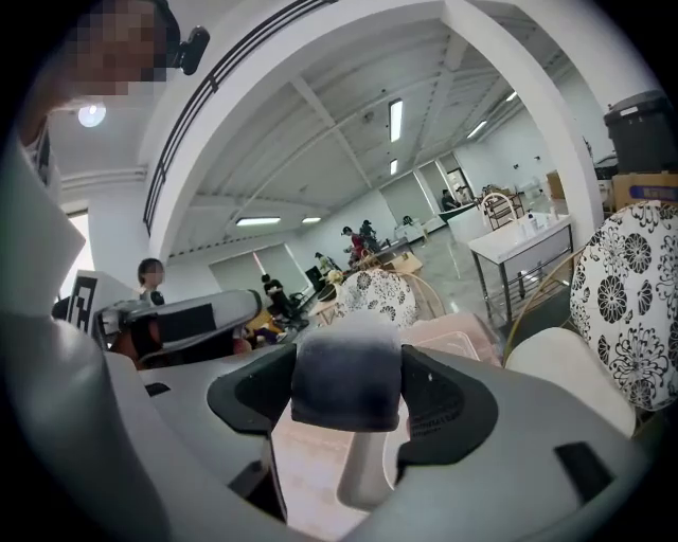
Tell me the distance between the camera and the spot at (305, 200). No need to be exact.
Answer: 4.0 m
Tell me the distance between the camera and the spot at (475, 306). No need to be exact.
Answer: 1.5 m
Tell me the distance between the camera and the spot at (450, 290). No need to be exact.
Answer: 2.0 m
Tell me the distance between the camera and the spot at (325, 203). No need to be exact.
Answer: 5.0 m
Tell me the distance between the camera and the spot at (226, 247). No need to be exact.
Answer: 3.6 m
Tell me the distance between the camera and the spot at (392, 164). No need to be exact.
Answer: 3.7 m
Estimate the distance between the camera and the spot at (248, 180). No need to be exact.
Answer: 2.0 m
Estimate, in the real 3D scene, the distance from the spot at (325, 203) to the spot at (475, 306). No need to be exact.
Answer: 4.8 m
